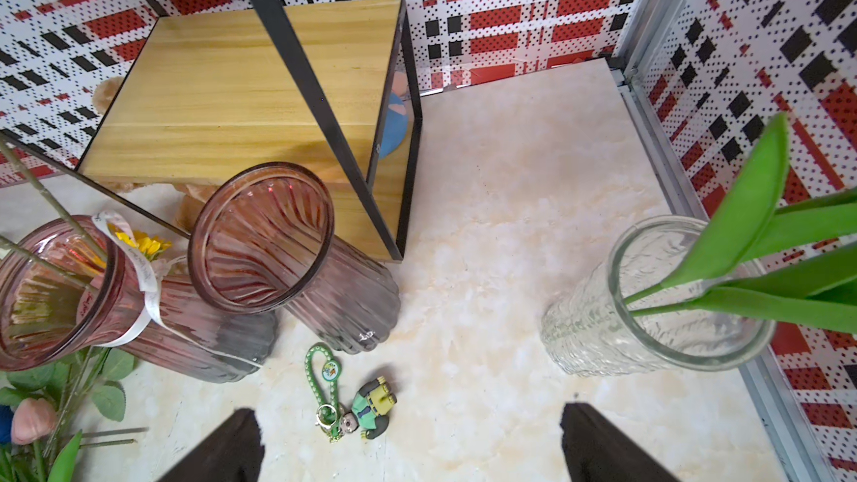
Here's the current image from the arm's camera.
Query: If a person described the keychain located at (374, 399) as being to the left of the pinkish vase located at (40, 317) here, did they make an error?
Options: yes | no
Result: yes
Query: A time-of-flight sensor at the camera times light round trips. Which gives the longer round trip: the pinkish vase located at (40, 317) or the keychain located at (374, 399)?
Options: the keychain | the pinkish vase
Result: the keychain
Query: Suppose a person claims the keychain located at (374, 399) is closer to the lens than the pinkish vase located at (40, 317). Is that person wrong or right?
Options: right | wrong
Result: wrong
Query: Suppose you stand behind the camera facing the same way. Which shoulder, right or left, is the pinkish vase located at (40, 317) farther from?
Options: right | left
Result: right
